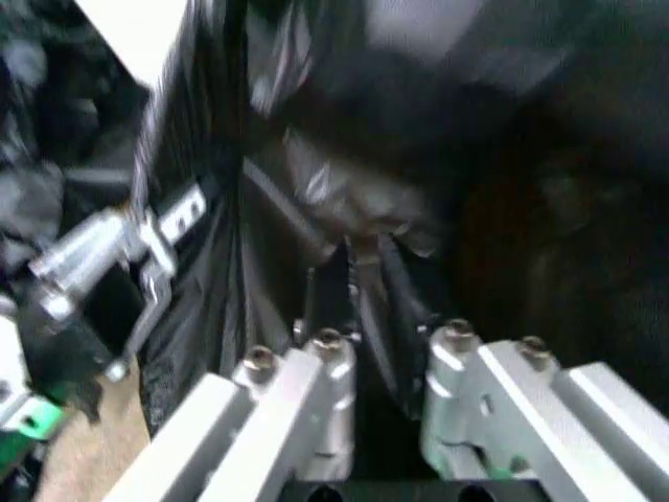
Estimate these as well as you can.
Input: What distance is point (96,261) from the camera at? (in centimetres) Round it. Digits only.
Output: 19
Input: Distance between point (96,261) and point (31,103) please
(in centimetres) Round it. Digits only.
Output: 62
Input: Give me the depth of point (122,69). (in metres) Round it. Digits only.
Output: 0.64
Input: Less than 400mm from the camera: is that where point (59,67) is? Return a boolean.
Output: false
